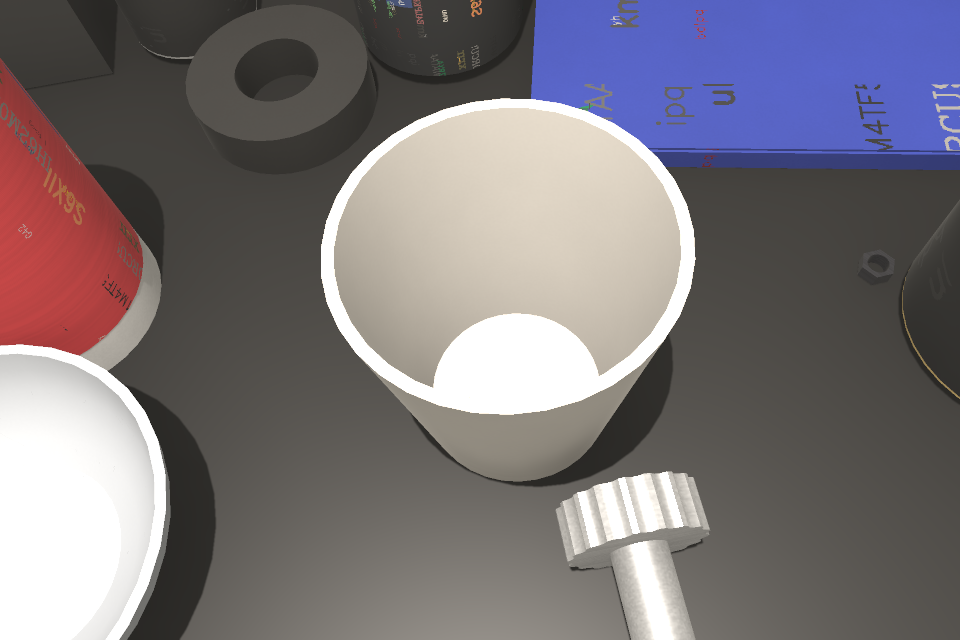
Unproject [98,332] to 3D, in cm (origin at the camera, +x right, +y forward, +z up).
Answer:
(-12.1, 25.9, -0.4)

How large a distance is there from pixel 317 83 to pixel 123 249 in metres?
0.094

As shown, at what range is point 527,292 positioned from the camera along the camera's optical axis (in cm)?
25.9

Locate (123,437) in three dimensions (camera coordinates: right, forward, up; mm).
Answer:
(-106, 243, -35)

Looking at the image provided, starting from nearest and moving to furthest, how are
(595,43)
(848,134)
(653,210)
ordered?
(653,210), (848,134), (595,43)

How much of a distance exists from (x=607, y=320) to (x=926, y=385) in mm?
103

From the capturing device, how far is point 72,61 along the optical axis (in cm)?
32.9

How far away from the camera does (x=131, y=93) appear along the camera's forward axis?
0.333m

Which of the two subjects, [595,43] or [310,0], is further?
[310,0]

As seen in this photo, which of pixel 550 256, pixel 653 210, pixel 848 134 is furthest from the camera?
pixel 848 134

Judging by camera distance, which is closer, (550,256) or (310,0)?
(550,256)

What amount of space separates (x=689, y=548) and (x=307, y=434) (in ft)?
0.396

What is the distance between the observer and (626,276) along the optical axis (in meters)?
0.219

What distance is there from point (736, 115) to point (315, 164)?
156 millimetres

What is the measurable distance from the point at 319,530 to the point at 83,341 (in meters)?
0.096

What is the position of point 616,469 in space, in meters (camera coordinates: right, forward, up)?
(0.041, 0.246, -0.045)

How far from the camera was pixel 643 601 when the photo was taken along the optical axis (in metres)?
0.203

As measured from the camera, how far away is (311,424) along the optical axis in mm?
259

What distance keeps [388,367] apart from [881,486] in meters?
0.157

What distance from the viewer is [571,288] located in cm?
24.8

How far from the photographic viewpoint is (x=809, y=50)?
0.306 metres

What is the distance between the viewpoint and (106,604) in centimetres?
23.2

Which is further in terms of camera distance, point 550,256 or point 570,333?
point 570,333
